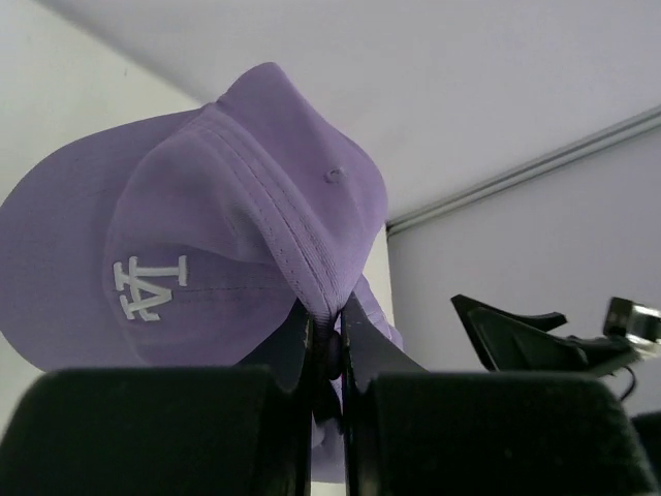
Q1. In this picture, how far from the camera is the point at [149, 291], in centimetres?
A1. 18.9

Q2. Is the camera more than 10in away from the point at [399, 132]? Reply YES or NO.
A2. YES

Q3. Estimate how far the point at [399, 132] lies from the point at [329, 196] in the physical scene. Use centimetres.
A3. 61.9

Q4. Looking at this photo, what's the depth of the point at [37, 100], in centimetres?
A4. 46.0

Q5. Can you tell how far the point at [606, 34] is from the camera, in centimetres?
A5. 56.5

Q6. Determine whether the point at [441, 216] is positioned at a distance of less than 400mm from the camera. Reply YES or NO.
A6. NO

